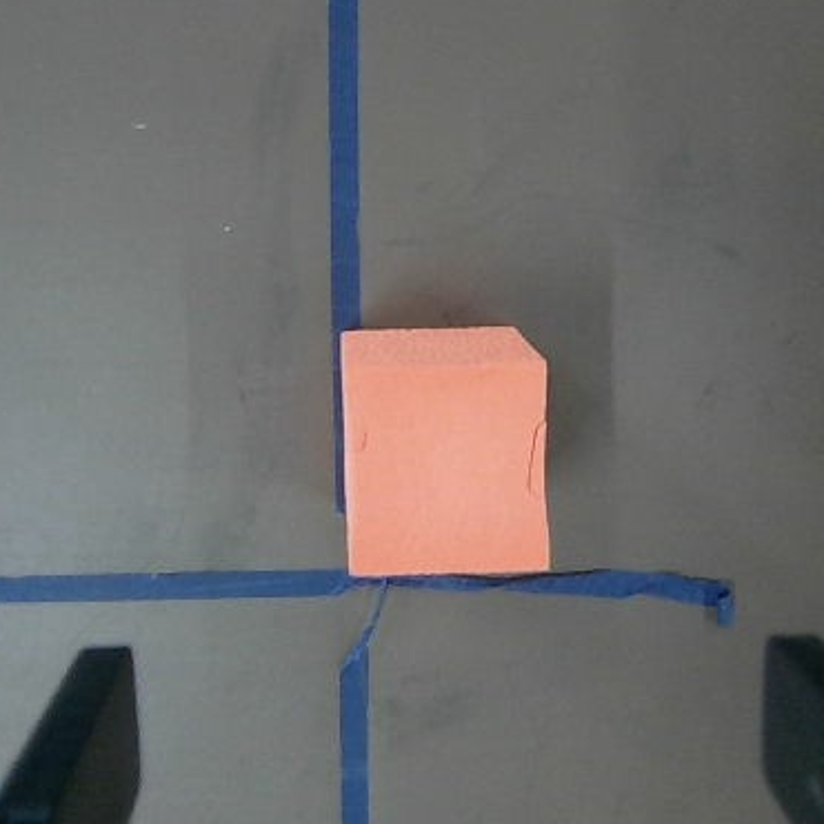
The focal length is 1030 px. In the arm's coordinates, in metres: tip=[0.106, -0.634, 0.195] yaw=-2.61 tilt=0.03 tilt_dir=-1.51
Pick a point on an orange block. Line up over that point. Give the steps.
Orange block: pixel (443, 403)
Where the gripper would land: (404, 457)
Offset right in the picture ≈ 0.011 m
Offset up in the picture ≈ 0.015 m
Picture right, in the arm's axes = (cos(yaw), sin(yaw)) = (cos(-2.61), sin(-2.61)) = (-0.862, -0.507)
Picture up, in the arm's axes = (-sin(yaw), cos(yaw)) = (0.507, -0.862)
Move = offset right * picture right + offset up * picture up = 0.011 * (-0.862, -0.507) + 0.015 * (0.507, -0.862) = (-0.002, -0.019) m
Goal = tip + move = (0.106, -0.634) + (-0.002, -0.019) = (0.104, -0.653) m
Length of the move = sqrt((-0.002)^2 + (-0.019)^2) = 0.019 m
Lined up before the move (within 0.02 m)? 0.019 < 0.02, so yes
